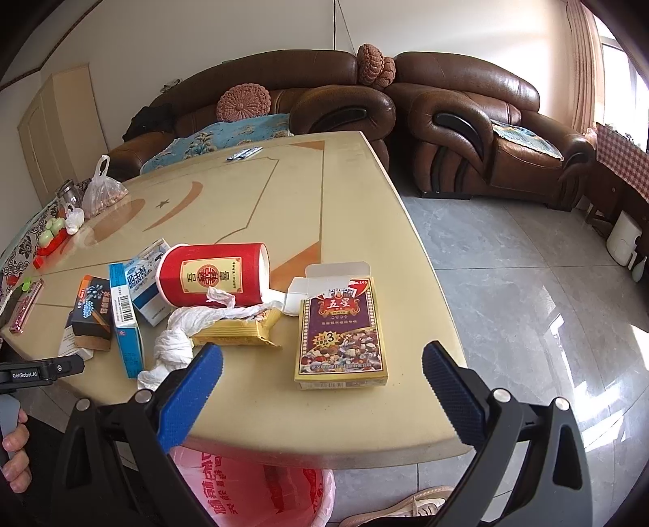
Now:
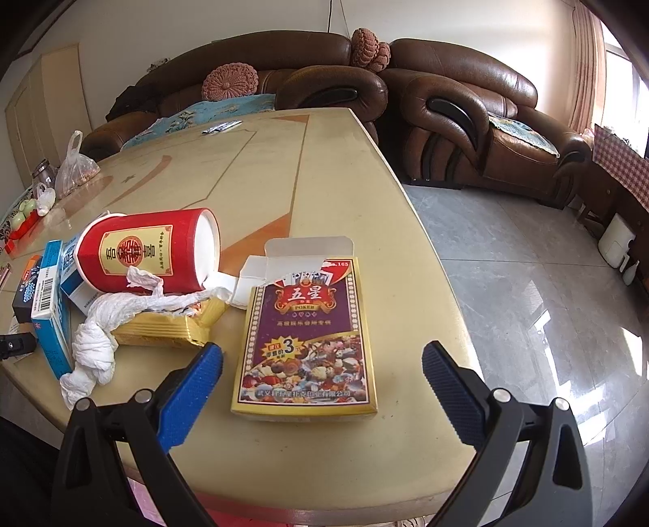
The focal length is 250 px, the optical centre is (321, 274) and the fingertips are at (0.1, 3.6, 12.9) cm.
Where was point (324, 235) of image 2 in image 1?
[348, 260]
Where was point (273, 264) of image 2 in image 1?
[312, 283]
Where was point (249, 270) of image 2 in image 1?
[294, 288]
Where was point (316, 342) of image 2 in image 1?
[348, 334]
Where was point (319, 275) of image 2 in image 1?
[347, 290]
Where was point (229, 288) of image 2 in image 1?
[281, 301]
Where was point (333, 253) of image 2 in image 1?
[356, 274]
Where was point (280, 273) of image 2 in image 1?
[318, 289]
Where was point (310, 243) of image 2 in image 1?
[338, 267]
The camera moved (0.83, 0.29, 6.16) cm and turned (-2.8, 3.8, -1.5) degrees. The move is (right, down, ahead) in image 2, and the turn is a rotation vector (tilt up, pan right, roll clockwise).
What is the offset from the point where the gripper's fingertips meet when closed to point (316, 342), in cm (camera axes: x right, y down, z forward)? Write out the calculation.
In image 1: (348, 334)
Lens distortion: too large to triangulate
Estimated depth: about 10.7 cm
Right of the camera = (x - centre x) * depth / focal length = (316 - 321) * 10.7 / 250 = -0.2 cm
Down from the camera = (y - centre y) * depth / focal length = (342 - 274) * 10.7 / 250 = 2.9 cm
Offset = (right, down, depth) - fingertips = (-0.2, 2.9, 10.7) - (0.1, 3.6, 12.9) = (-0.3, -0.7, -2.2) cm
Would the fingertips close on that exact spot? maybe
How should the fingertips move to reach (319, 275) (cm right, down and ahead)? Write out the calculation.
In image 1: (347, 290)
Lens distortion: small
Without the rotation = (347, 290) rotated by (2.8, -3.8, 1.5) degrees = (330, 278)
Disparity in x = 330 - 319 = 11 px
Pixels from centre = 330 - 321 = 9 px
Depth = (focal length * move right - pixels from centre * move ahead) / disparity = (250 * 0.83 - 9 * 6.16) / 11 = (207.5 - 55.44) / 11 = 152.06 / 11 = 13.8 cm
Right of the camera = (x - centre x) * depth / focal length = (319 - 321) * 13.8 / 250 = -0.1 cm
Down from the camera = (y - centre y) * depth / focal length = (275 - 274) * 13.8 / 250 = 0.1 cm
Offset = (right, down, depth) - fingertips = (-0.1, 0.1, 13.8) - (0.1, 3.6, 12.9) = (-0.2, -3.5, 0.9) cm
Would the fingertips close on that exact spot? no
